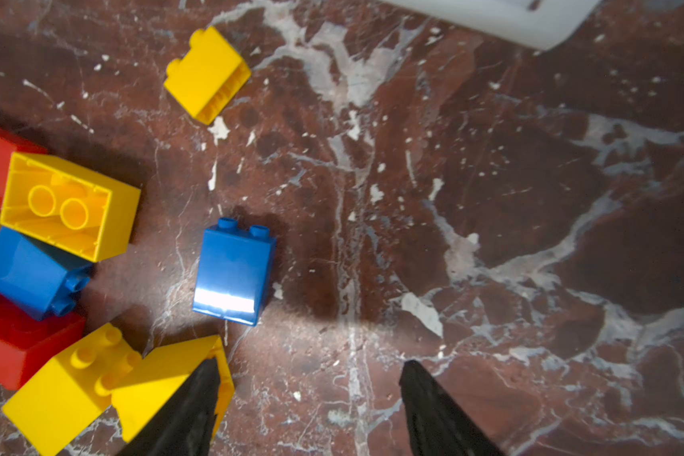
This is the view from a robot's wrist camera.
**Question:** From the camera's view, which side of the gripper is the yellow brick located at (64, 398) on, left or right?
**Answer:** Left

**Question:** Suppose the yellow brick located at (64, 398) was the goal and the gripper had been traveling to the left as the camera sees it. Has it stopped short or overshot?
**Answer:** Stopped short

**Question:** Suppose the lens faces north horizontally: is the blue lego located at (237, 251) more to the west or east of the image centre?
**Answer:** West

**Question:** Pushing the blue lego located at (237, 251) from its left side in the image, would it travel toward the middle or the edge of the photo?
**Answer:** The middle

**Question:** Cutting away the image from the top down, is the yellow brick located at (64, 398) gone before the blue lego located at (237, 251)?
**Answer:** No

